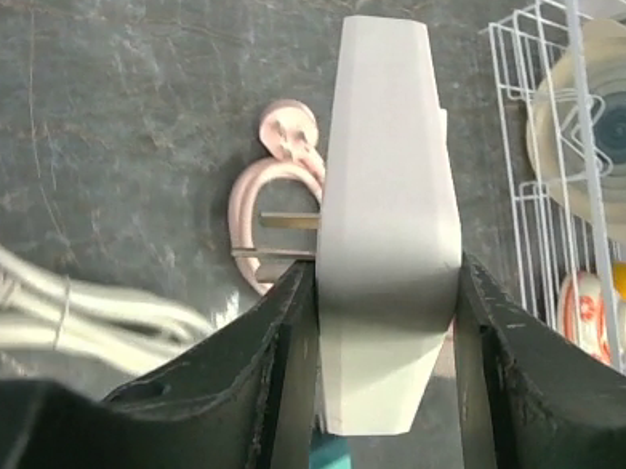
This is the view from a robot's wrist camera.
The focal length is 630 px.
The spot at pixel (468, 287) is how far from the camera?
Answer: Approximately 11.9 centimeters.
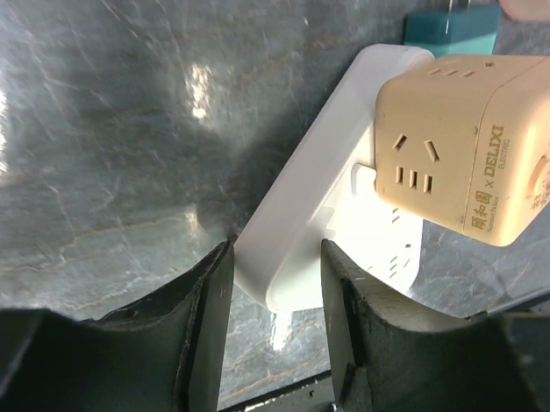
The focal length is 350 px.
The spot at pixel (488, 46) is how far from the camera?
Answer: Approximately 16.9 centimeters.
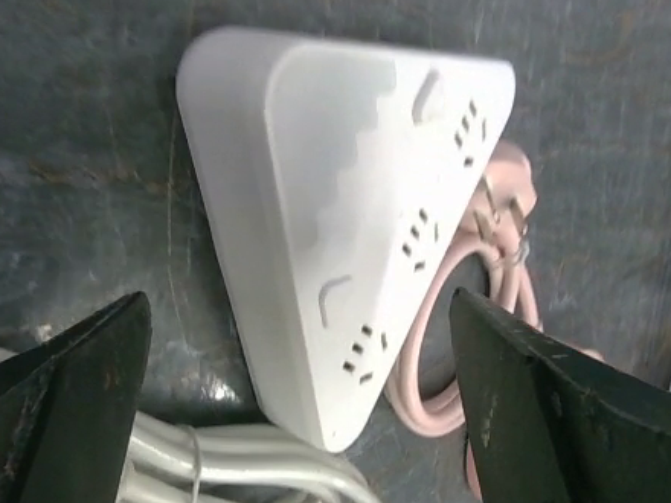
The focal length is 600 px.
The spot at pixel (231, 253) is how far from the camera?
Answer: Approximately 16.6 centimeters.
